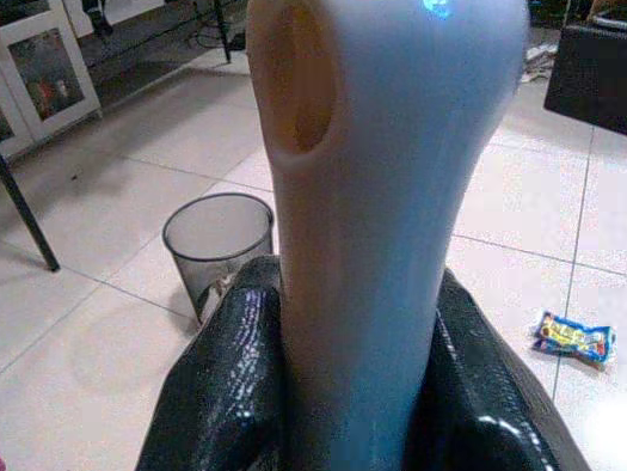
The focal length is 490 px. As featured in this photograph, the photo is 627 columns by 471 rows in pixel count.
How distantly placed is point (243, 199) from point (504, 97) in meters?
1.026

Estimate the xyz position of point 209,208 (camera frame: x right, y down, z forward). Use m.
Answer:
(-0.232, -0.060, 1.083)

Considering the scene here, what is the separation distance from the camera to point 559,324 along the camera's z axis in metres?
1.049

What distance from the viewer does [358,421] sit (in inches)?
2.47

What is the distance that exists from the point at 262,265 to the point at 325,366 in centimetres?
2.1

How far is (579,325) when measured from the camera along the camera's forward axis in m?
1.040

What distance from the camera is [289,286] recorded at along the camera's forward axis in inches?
2.43

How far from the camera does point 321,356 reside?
0.198 feet

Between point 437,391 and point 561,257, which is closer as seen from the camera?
point 437,391

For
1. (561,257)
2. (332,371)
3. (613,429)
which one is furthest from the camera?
(561,257)

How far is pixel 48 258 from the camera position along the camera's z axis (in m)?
1.274

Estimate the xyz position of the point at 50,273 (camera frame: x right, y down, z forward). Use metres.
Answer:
(-0.714, 0.102, 1.302)

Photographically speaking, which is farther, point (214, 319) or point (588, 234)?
point (588, 234)

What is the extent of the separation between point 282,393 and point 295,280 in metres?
0.015

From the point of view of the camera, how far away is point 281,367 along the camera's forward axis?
63 mm

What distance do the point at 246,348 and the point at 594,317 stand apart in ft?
3.896

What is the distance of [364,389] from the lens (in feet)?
0.199

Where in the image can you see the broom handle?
(382,183)
